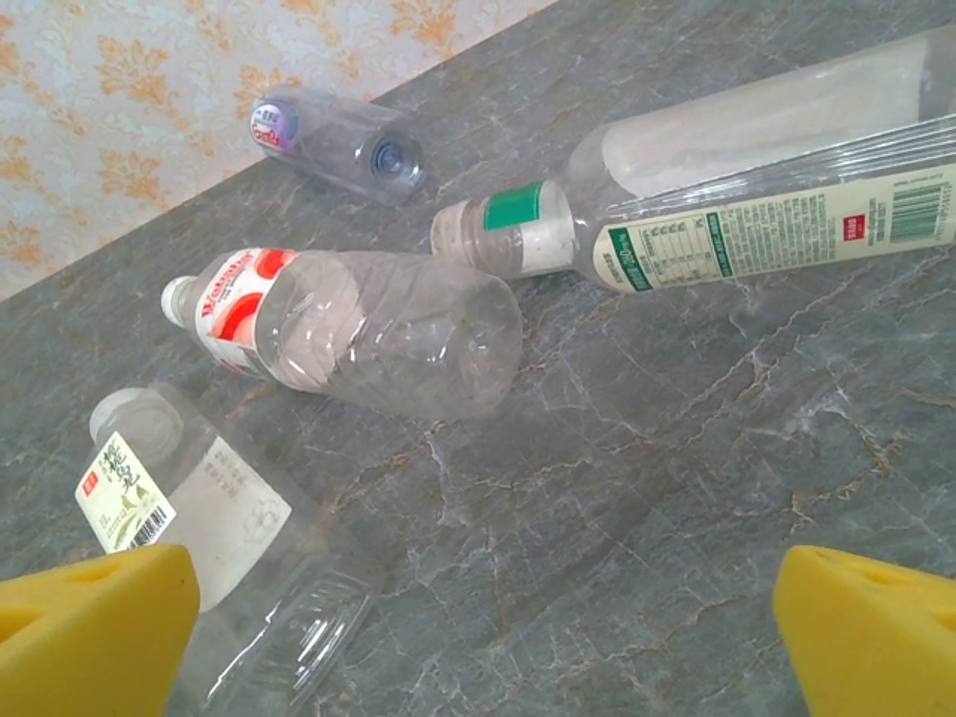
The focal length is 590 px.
Which of the white-label bottle near (x=211, y=508) or the green-label bottle near (x=747, y=179) leaves more empty space between itself and the bottom of the image?
a. the green-label bottle b. the white-label bottle
Answer: a
Which horizontal direction in the camera image points from the white-label bottle near (x=211, y=508) toward the red-and-white-label bottle near (x=359, y=321): left or right?
a. left b. right
Answer: b
Would shifting the green-label bottle near (x=747, y=179) to the right, in the camera's view, reduce its clearance from the red-and-white-label bottle near (x=359, y=321)?
a. no b. yes
Answer: a
From the wrist camera's view, if the gripper slides right, is it moving toward or away from the white-label bottle near (x=211, y=508)?
a. away from b. toward
Answer: a
Shifting the gripper to the camera's right: is that moving closer to the green-label bottle near (x=747, y=179)?
a. yes b. no
Answer: a
